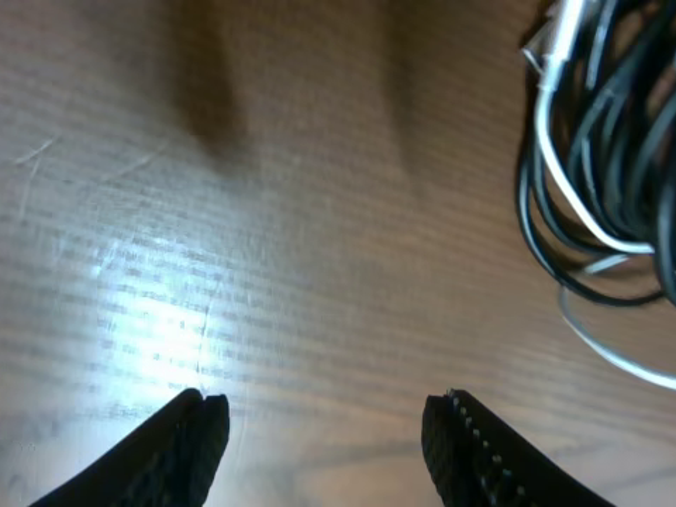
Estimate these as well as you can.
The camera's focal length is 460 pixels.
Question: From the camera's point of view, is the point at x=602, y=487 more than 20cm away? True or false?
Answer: True.

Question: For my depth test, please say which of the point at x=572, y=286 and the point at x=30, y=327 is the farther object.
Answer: point at x=572, y=286

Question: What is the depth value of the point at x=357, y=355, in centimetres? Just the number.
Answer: 17.7

